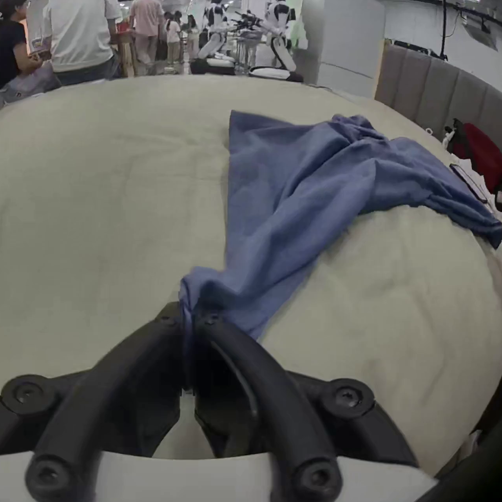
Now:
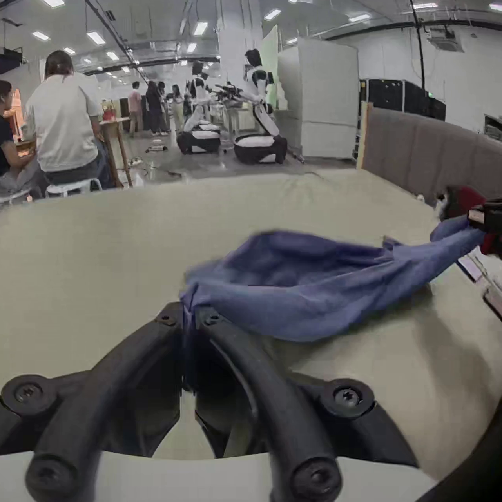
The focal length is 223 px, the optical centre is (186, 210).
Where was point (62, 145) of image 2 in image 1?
[78, 45]
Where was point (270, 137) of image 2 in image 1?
[287, 71]
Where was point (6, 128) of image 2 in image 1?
[20, 33]
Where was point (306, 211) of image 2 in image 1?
[318, 101]
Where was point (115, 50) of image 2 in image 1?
out of view
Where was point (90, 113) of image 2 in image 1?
[108, 15]
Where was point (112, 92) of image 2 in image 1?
hidden
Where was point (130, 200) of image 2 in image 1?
[144, 81]
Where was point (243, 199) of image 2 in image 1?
[256, 86]
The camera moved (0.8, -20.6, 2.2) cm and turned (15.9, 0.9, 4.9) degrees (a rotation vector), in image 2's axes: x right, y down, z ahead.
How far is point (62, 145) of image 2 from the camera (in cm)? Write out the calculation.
Match in image 1: (78, 45)
Lens distortion: too large to triangulate
Depth: about 105.8 cm
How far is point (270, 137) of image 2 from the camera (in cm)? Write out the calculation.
Match in image 1: (287, 71)
Lens distortion: too large to triangulate
Depth: about 270.3 cm
